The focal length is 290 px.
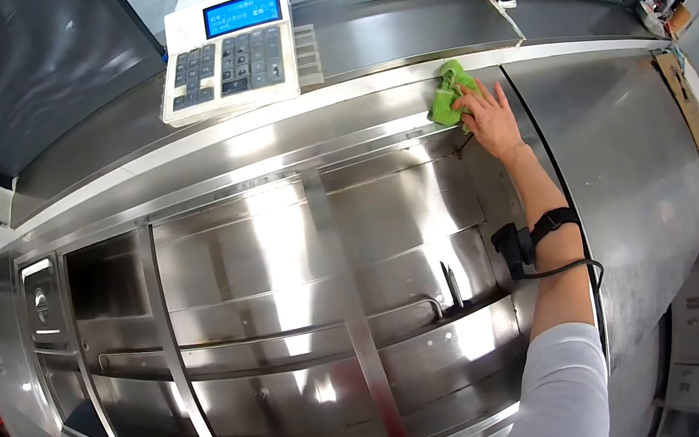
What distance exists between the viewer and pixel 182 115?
0.312 meters

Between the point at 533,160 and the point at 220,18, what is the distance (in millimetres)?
497

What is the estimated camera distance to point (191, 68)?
1.020 ft

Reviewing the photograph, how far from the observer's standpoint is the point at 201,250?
0.739 metres

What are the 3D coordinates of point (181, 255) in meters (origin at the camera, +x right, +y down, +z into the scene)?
(-0.500, 0.127, 0.756)

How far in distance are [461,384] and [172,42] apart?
2.789ft

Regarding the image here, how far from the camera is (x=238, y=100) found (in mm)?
318

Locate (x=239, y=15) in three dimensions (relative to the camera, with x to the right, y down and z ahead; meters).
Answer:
(-0.157, -0.280, 0.310)

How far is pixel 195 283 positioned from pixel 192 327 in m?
0.176

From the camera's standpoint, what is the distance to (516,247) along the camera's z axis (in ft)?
0.972

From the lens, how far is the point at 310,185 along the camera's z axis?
44.6 cm

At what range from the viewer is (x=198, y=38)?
31.4 cm

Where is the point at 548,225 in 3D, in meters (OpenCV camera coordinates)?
(0.230, 0.017, 0.277)

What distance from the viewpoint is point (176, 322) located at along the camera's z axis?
0.781 m

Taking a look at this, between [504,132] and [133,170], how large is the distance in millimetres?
645

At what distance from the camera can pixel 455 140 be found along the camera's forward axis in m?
0.599
